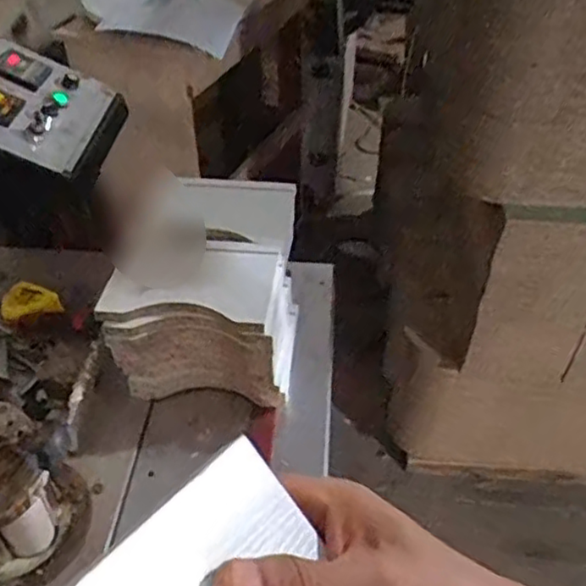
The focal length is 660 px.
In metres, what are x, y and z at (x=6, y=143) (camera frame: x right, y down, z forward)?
(-0.396, -0.206, 0.892)

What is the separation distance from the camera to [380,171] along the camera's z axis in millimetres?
2737

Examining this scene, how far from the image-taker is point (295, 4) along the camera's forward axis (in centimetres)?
189.2

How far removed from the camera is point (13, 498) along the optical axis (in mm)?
592

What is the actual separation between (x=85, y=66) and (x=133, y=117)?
0.148 meters

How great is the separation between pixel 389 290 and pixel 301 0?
1.078 meters

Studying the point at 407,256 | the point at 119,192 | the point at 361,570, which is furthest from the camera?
the point at 119,192

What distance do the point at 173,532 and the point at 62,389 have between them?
620mm

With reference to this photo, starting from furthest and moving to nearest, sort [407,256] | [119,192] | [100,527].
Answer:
[119,192]
[407,256]
[100,527]

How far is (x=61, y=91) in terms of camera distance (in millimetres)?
1015

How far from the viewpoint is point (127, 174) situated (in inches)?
60.71

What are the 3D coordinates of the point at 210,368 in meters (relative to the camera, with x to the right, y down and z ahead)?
(-0.099, 0.091, 0.780)

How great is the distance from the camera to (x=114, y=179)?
1549 millimetres

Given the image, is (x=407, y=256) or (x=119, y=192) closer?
(x=407, y=256)

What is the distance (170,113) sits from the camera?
4.788ft

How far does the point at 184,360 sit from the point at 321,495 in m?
0.529

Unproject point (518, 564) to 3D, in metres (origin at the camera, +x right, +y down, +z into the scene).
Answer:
(0.350, 0.422, 1.030)

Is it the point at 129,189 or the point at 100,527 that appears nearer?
the point at 100,527

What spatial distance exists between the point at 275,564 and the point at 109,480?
551mm

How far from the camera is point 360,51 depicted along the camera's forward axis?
9.167 feet

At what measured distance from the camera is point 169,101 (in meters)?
1.449

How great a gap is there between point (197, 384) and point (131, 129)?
2.805 feet

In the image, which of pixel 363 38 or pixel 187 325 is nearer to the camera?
pixel 187 325
